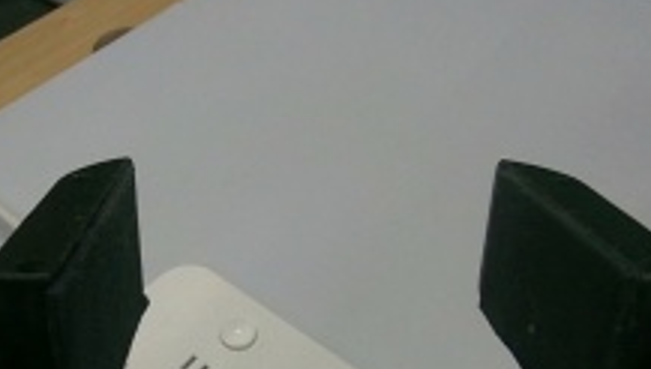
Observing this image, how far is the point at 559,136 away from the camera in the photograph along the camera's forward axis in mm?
390

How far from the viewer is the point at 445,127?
0.394 metres

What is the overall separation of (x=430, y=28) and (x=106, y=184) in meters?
0.396

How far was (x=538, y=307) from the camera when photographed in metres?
0.099

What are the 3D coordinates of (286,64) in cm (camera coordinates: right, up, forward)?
(-2.7, 7.8, 43.5)

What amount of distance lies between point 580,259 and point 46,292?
68 millimetres

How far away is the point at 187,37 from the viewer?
0.454 metres

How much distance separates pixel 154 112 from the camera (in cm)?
39.8

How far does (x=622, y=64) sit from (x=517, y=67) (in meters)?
0.067

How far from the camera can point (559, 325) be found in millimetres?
94

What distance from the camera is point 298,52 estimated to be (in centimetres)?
44.5

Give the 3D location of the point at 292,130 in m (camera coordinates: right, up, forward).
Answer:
(-0.020, 0.031, 0.389)

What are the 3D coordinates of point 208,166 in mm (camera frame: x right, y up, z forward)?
(-67, 10, 368)

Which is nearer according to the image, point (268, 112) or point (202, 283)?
point (202, 283)

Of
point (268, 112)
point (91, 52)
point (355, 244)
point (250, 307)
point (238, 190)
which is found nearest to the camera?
point (250, 307)

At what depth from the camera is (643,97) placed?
1.363ft

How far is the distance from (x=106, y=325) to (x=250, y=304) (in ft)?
0.589

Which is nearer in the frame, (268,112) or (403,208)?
(403,208)

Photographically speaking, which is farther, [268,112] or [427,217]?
[268,112]

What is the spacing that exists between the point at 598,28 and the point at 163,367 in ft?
1.234

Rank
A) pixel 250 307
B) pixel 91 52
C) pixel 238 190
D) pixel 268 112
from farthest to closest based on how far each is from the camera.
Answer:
pixel 91 52 → pixel 268 112 → pixel 238 190 → pixel 250 307

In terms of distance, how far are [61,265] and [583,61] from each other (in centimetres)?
42.4

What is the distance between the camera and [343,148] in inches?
14.93
